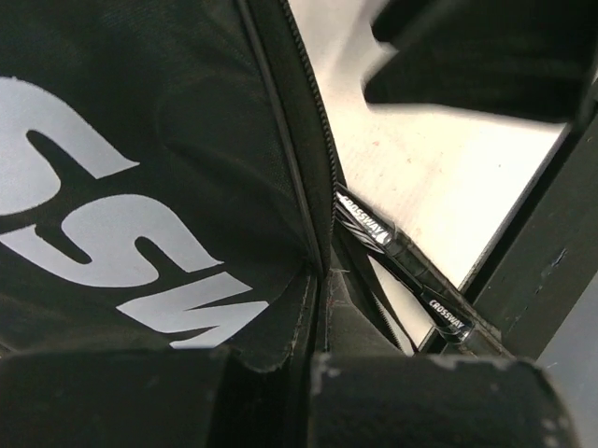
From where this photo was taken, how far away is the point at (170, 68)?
0.162 meters

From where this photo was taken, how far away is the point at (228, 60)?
0.155 meters

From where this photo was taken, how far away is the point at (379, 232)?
0.248 meters

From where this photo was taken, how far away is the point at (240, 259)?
0.201 meters

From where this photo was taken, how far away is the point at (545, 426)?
0.028 meters

